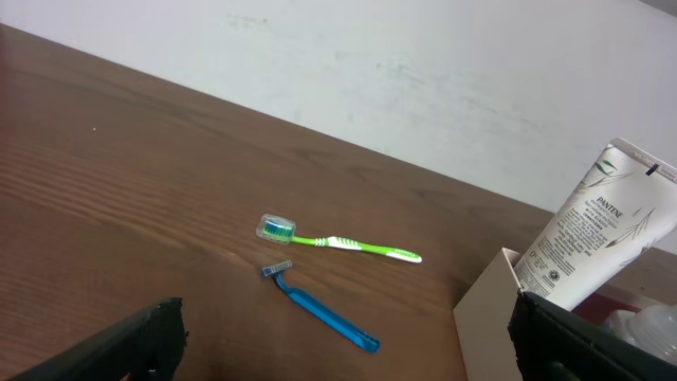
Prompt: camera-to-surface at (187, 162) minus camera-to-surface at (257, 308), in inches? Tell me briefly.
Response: Approximately 5.1 inches.

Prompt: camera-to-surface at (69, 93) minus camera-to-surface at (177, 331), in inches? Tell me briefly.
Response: Approximately 13.8 inches.

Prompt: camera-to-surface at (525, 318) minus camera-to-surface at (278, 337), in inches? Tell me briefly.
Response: Approximately -6.9 inches.

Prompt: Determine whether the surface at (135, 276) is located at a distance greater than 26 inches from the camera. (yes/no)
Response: No.

